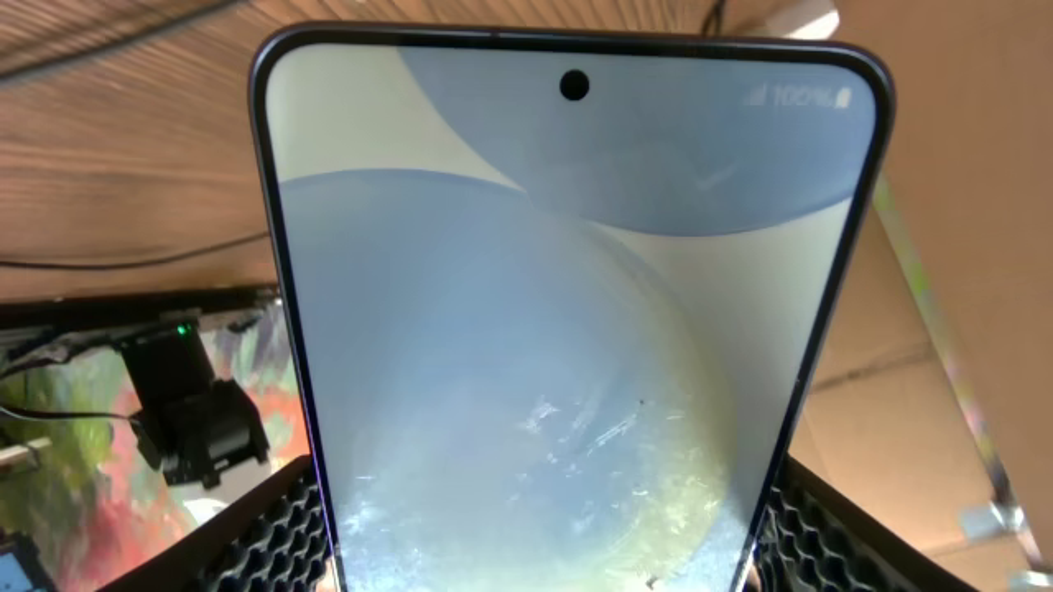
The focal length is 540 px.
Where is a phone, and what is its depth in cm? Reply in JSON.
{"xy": [568, 203], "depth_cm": 6.6}
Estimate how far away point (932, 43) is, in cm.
54.2
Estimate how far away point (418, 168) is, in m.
0.07
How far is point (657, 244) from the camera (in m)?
0.07
